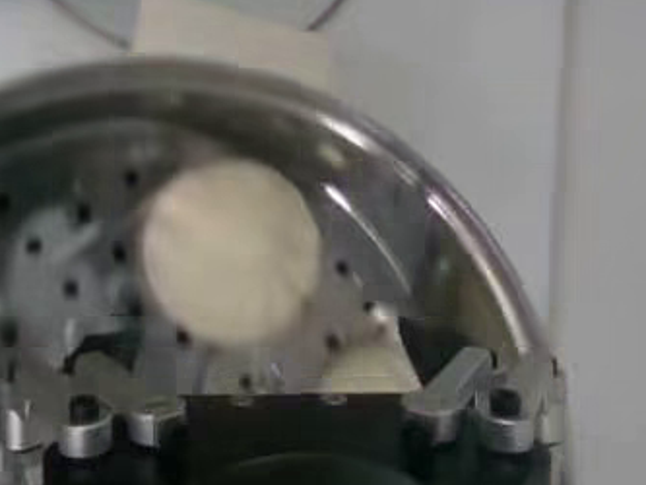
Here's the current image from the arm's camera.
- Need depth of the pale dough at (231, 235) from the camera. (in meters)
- 0.253 meters
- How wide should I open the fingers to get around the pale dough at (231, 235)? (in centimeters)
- 7.3 centimeters
